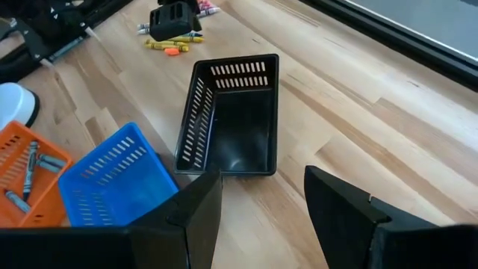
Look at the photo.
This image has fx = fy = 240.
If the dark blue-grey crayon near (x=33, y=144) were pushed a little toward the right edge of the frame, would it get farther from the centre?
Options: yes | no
no
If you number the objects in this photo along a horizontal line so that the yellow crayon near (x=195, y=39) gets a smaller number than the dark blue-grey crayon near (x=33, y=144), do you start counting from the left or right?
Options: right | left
right
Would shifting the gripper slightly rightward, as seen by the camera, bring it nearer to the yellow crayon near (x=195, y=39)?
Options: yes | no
no
